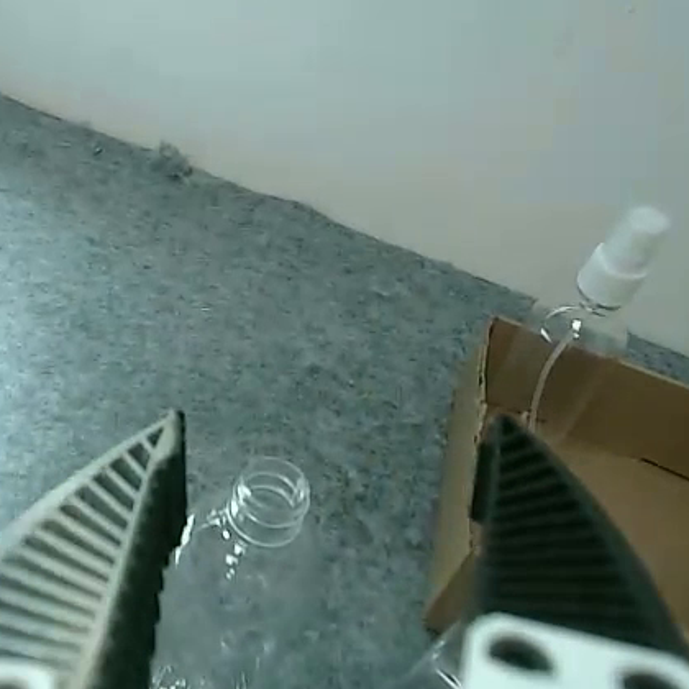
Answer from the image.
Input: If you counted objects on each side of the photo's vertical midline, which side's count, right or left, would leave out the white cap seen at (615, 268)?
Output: Left
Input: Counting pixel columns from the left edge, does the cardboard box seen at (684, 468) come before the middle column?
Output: No
